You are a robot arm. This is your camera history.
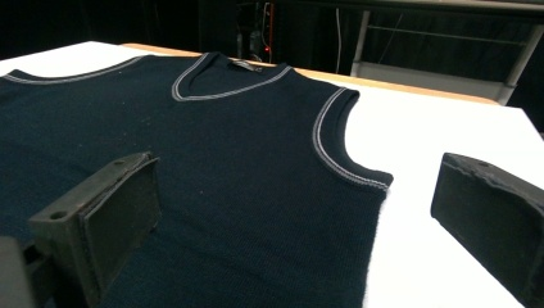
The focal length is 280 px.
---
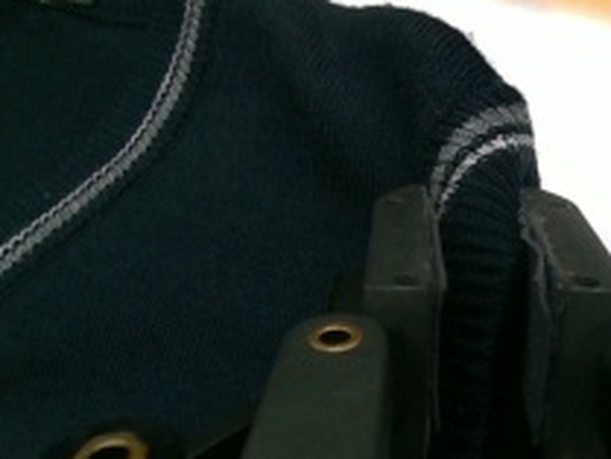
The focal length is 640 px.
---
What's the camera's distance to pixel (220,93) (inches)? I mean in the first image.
That's 14.6 in.
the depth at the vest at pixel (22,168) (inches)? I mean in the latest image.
I'd say 8.0 in.
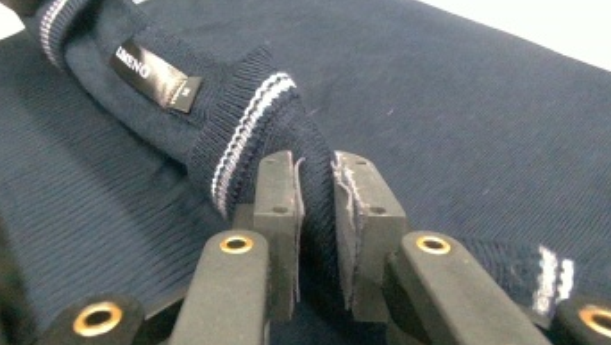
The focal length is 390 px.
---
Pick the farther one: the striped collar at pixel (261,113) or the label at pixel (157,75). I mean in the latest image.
The label is deeper.
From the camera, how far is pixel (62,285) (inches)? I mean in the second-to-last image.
It's roughly 7.1 in from the lens.
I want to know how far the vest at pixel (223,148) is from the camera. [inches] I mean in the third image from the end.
It's 9.9 in away.
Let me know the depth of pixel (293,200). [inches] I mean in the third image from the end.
It's roughly 7.8 in from the lens.
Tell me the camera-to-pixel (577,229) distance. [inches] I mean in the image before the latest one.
Looks like 3.5 in.
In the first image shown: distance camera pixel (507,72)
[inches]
Approximately 55.0 in.
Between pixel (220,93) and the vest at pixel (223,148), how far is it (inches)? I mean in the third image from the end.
Around 5.6 in.
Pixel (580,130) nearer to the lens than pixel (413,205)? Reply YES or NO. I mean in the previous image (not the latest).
NO
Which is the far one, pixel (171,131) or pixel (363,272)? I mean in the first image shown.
Pixel (171,131) is more distant.
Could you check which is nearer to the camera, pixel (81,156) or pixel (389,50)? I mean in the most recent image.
Pixel (81,156).
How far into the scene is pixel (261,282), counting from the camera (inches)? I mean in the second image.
6.7 in, roughly.
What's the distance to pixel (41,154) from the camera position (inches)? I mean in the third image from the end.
About 9.3 in.
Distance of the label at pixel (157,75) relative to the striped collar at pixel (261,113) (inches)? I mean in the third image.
approx 3.0 in
